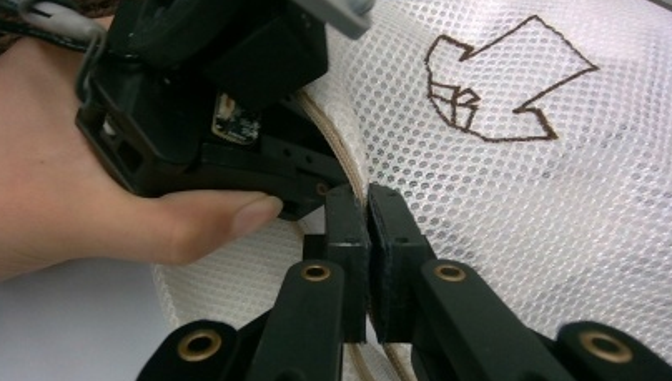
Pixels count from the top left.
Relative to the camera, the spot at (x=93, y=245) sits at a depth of 105 millimeters.
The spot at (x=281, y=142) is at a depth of 130 millimeters.
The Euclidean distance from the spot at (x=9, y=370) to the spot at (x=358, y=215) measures 163 millimeters.
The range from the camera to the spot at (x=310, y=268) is 90 millimeters.
